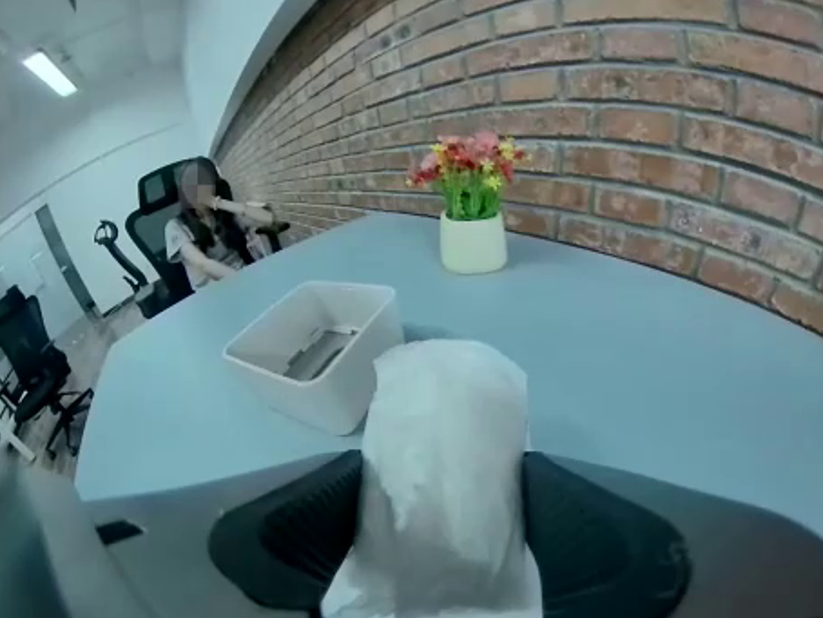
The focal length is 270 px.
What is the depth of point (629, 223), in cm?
35.2
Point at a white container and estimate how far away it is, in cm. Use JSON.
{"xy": [472, 247], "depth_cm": 37.0}
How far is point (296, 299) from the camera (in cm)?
27.3
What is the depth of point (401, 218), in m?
0.688
